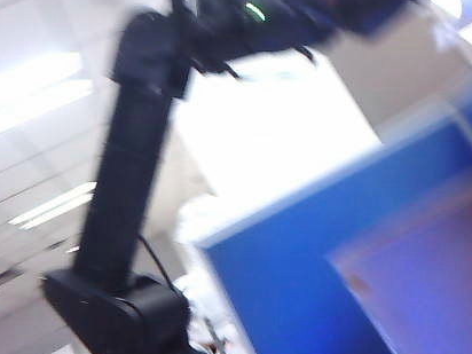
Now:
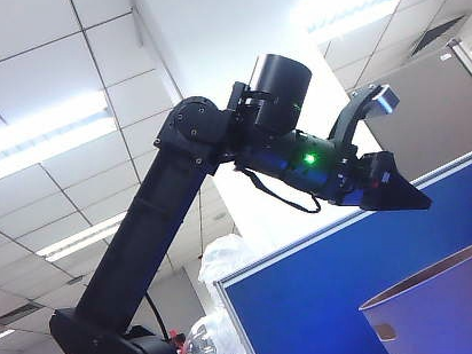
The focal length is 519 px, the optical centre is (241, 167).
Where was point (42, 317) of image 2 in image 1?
[26, 282]
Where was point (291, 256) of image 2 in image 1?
[270, 217]
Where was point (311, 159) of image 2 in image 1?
moved
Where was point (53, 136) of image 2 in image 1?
[25, 100]
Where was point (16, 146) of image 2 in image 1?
out of view
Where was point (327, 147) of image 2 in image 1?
moved
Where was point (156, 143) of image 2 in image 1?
moved
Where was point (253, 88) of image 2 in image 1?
moved
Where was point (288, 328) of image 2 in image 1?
[265, 286]
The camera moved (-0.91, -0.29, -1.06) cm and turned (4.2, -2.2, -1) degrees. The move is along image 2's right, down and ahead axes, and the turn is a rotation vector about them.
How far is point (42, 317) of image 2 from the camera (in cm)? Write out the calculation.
Match in image 1: (26, 282)
Lens distortion: small
Without the rotation = (26, 282) rotated by (-4.2, 2.2, 1) degrees = (43, 317)
Shift in x = 43 - 42 = 1 px, too small to triangulate
Estimated depth ~ 618.6 cm
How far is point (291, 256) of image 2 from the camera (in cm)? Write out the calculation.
Match in image 1: (270, 217)
Lens distortion: small
Without the rotation = (270, 217) rotated by (-4.2, 2.2, 1) degrees = (289, 257)
Shift in x = 289 - 291 = -2 px, too small to triangulate
Estimated depth ~ 93.6 cm
